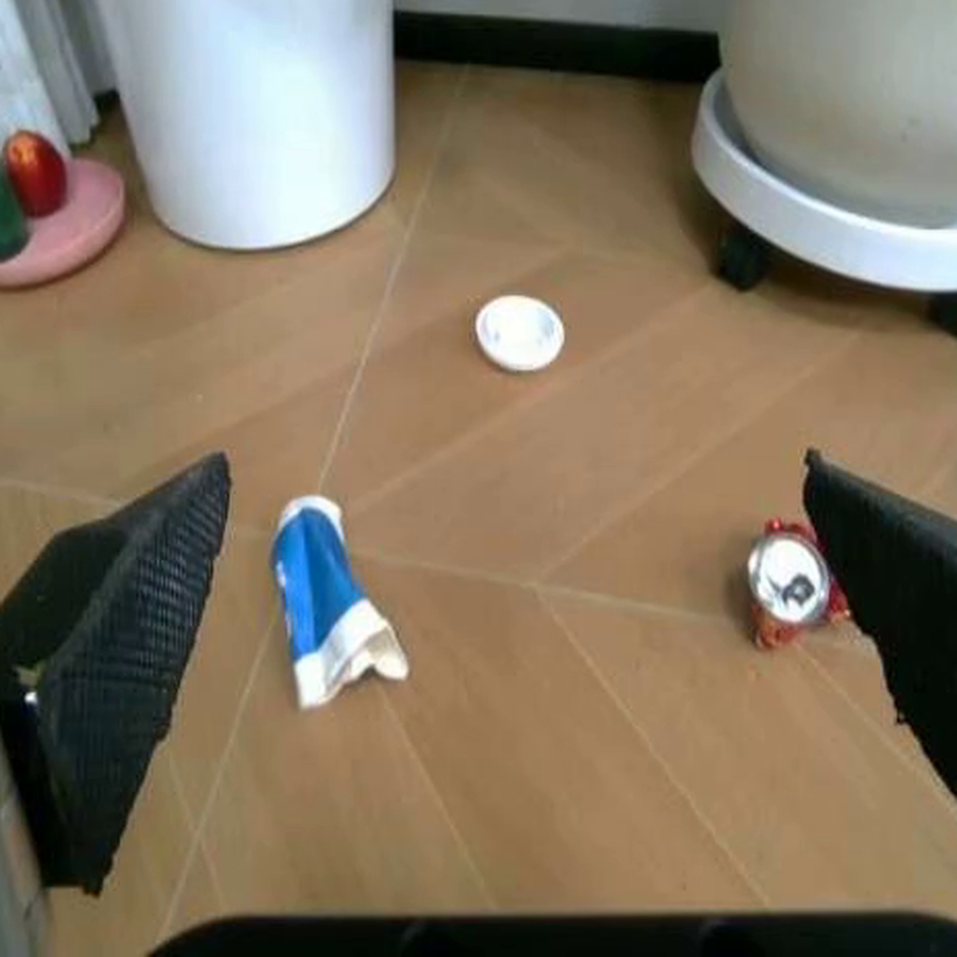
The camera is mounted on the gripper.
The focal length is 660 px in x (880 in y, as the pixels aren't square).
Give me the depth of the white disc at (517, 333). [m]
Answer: 0.70
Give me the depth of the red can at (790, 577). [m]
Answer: 0.48
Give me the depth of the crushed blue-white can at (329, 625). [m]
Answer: 0.47
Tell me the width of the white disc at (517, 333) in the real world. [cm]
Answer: 9
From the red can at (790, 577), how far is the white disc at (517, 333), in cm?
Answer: 33
